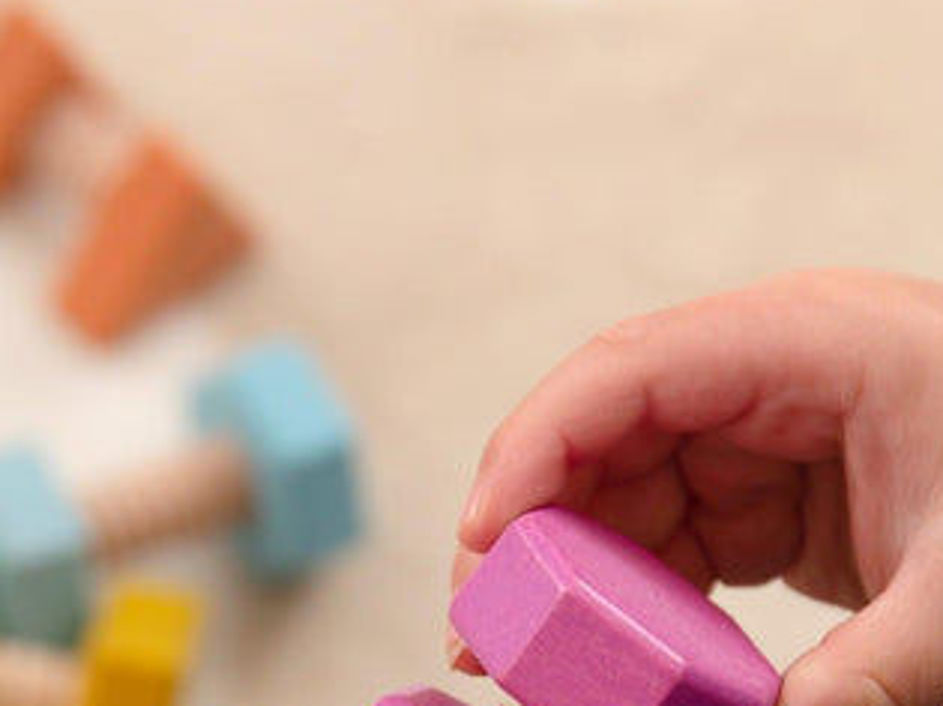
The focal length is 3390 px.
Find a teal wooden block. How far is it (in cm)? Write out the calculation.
Pixel: (285, 456)
Endpoints: (261, 345), (312, 563)
Size in pixels = sqrt((312 - 261)^2 + (563 - 345)^2) = 224 px
True size: about 4.2 cm
Distance = focal length * true size / size in pixels = 3390 * 4.2 / 224 = 63.6 cm
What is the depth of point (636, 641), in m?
0.386
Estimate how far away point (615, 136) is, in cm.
72.1
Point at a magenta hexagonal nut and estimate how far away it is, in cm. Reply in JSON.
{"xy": [615, 650], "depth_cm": 38.6}
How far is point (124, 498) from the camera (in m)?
0.614
